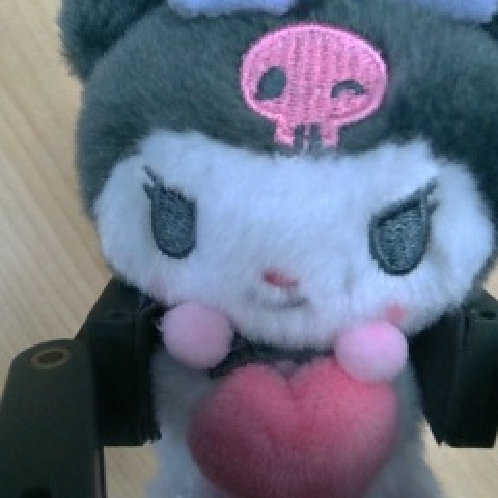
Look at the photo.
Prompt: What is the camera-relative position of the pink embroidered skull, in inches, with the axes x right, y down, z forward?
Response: [0.4, -1.0, 2.4]

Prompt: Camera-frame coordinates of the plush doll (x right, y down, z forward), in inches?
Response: [0.4, -0.5, 2.5]

